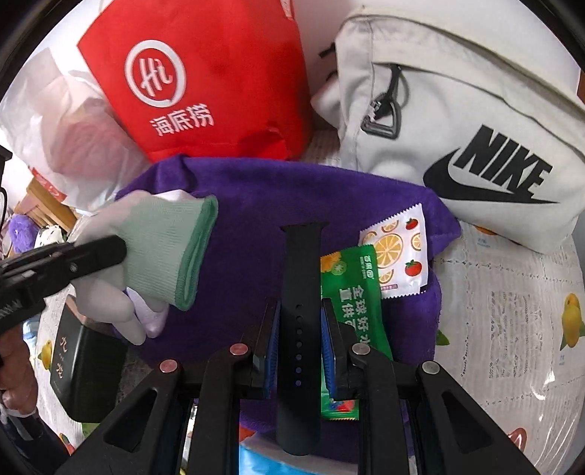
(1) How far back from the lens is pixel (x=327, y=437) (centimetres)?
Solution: 9.8 cm.
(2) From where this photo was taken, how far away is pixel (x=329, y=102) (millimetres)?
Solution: 196 mm.
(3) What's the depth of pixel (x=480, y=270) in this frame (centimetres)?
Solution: 15.2 cm.
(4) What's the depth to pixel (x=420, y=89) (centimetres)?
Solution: 12.6 cm.
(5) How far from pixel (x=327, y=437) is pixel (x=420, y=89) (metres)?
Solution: 0.246 m.
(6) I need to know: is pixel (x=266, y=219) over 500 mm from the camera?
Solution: No.
